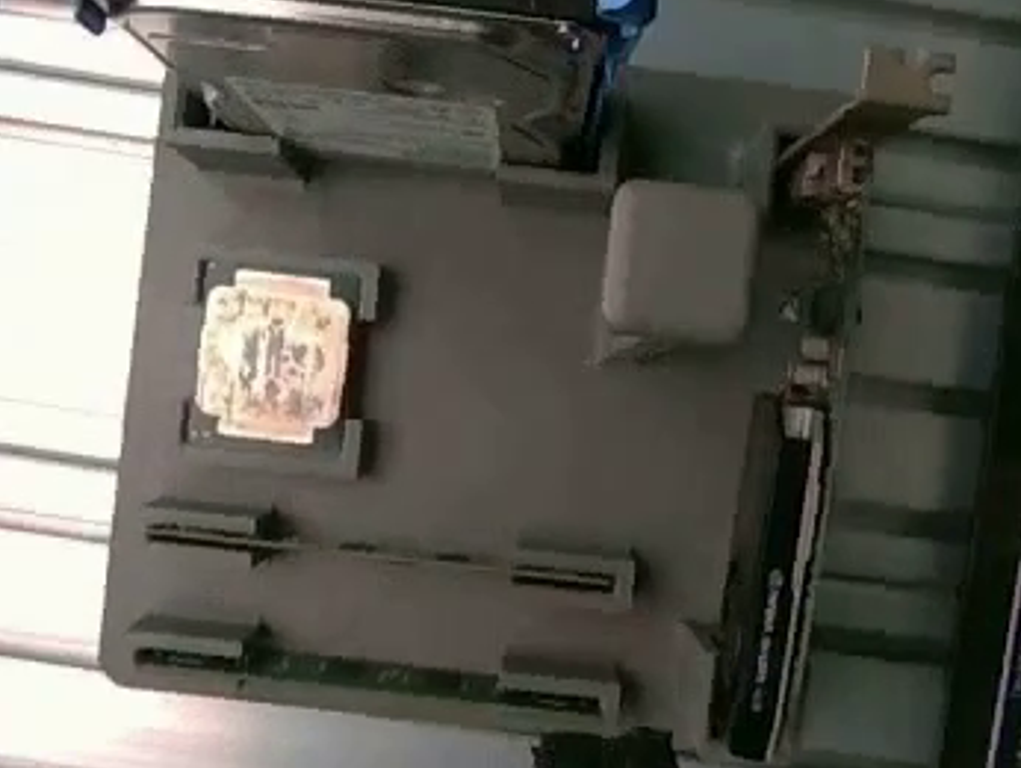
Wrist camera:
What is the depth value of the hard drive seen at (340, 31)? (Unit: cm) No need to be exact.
22 cm

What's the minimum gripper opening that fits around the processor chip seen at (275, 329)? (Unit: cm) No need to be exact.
4 cm

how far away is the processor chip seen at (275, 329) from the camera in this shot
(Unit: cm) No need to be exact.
34 cm

